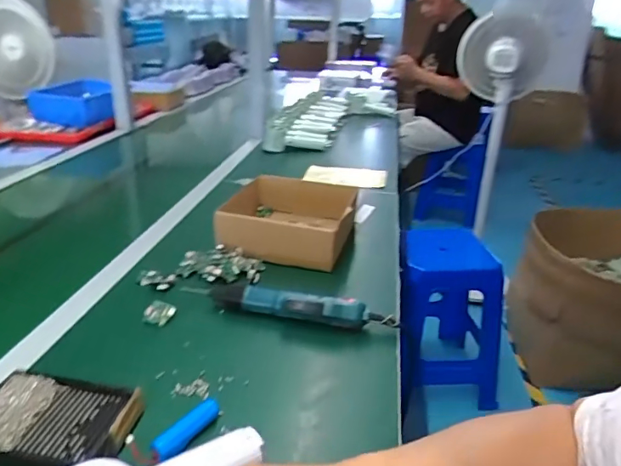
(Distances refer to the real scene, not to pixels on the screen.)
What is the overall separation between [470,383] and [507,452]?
1.191 meters

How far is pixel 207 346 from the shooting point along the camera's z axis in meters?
0.559

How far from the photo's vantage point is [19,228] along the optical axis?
1.539 meters

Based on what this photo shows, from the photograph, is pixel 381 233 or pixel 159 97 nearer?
pixel 381 233

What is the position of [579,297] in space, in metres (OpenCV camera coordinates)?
(0.813, 0.194, 1.466)

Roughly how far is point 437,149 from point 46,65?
2.011 meters

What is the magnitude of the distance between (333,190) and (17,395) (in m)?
0.596

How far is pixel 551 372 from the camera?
63.23 inches

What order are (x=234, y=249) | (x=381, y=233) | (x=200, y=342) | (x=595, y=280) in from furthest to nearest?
1. (x=595, y=280)
2. (x=381, y=233)
3. (x=234, y=249)
4. (x=200, y=342)

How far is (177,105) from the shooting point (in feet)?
6.826

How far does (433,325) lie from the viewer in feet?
5.975

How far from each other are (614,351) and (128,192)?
5.426ft

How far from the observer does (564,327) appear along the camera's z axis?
4.993 ft

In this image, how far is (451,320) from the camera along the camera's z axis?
180.4 centimetres

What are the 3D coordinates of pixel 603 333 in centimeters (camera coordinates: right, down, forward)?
(88.8, 30.6, 147.4)

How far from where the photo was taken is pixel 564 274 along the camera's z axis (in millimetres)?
1466

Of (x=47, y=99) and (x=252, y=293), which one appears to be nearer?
(x=252, y=293)

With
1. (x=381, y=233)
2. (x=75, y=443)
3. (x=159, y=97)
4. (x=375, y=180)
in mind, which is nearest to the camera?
(x=75, y=443)

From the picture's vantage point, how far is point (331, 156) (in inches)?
54.20

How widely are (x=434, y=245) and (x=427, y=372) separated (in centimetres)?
38.7

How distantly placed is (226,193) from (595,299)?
114.5 cm

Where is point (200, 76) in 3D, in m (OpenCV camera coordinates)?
(-0.615, -0.877, 2.650)

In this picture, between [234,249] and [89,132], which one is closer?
[234,249]
